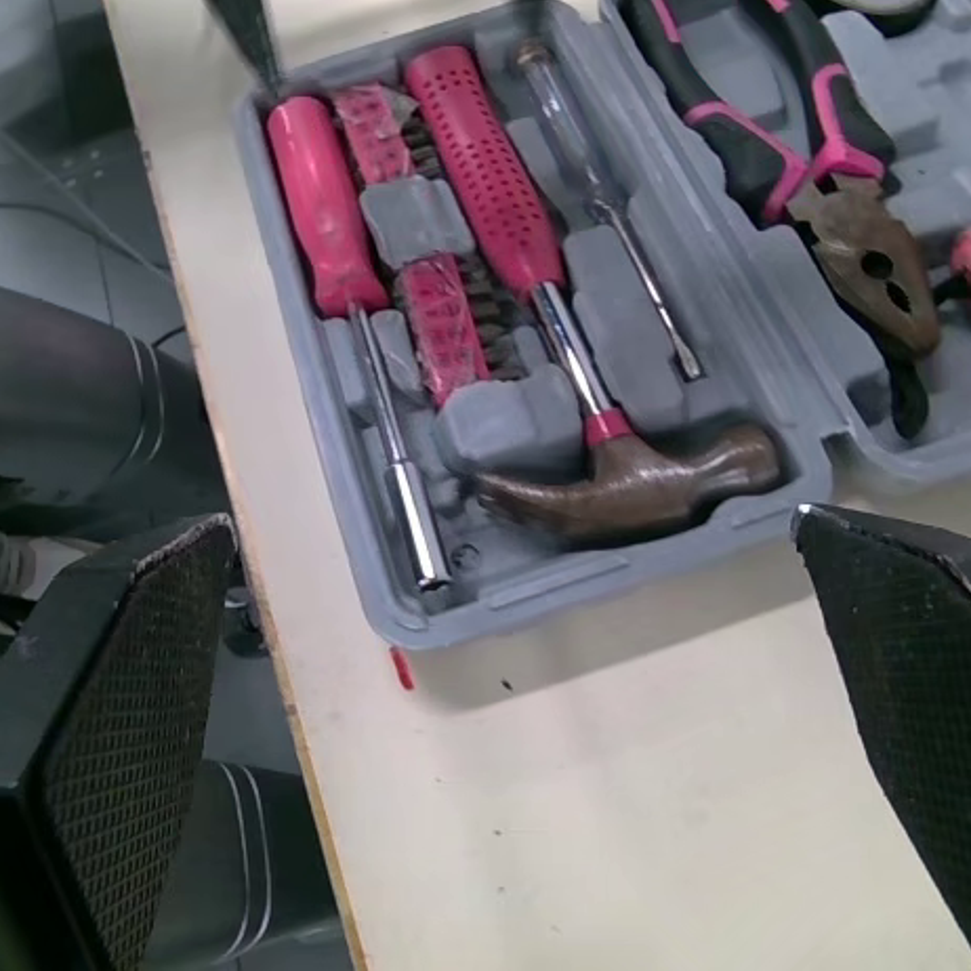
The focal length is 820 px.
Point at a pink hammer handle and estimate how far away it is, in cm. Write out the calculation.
Position in the image: (312, 167)
Edges: (293, 217), (355, 198)
Size in pixels = √((355 - 293)² + (217 - 198)²) = 65 px
True size ≈ 2.0 cm
Depth = focal length · true size / size in pixels = 820 · 2.0 / 65 = 25.2 cm
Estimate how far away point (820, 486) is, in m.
0.198
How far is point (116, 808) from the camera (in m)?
0.067
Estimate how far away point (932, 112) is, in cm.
24.6
